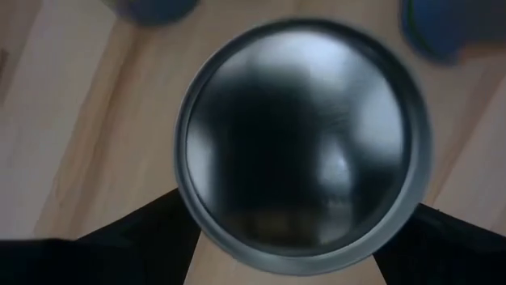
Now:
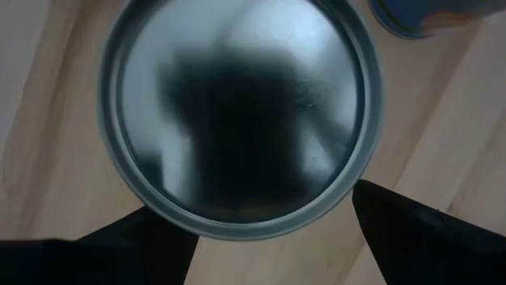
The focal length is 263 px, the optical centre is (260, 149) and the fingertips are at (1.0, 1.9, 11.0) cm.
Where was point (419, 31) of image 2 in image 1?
[453, 60]
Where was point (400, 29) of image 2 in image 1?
[434, 56]
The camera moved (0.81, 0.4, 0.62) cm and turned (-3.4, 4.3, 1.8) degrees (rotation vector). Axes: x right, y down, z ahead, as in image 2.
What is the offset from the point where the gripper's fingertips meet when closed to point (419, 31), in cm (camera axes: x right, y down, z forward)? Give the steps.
In image 1: (453, 60)
Lens distortion: small
With the camera's turn undone = (453, 60) rotated by (3.4, -4.3, -1.8) degrees = (425, 42)
Shift in y = 42 - 31 = 11 px
Pixels from centre = 42 - 149 = -107 px
Depth = (focal length * move down - pixels from centre * move ahead) / shift = (263 * 0.4 - (-107) * 0.62) / 11 = (105.2 - (-66.34)) / 11 = 171.54 / 11 = 15.6 cm
Right of the camera = (x - centre x) * depth / focal length = (419 - 260) * 15.6 / 263 = 9.4 cm
Down from the camera = (y - centre y) * depth / focal length = (31 - 149) * 15.6 / 263 = -7.0 cm
From the fingertips = (right, down, depth) - fingertips = (9.4, -7.0, 15.6) - (1.0, 1.9, 11.0) = (8.4, -8.9, 4.6) cm
Between the fingers? no
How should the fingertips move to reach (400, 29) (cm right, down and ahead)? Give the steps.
In image 1: (434, 56)
Lens distortion: small
With the camera's turn undone = (434, 56) rotated by (3.4, -4.3, -1.8) degrees = (407, 38)
Shift in y = 38 - 29 = 9 px, too small to triangulate
Depth: about 15.6 cm
Right of the camera = (x - centre x) * depth / focal length = (400 - 260) * 15.6 / 263 = 8.3 cm
Down from the camera = (y - centre y) * depth / focal length = (29 - 149) * 15.6 / 263 = -7.1 cm
From the fingertips = (right, down, depth) - fingertips = (8.3, -7.1, 15.6) - (1.0, 1.9, 11.0) = (7.3, -9.0, 4.6) cm
Between the fingers? no
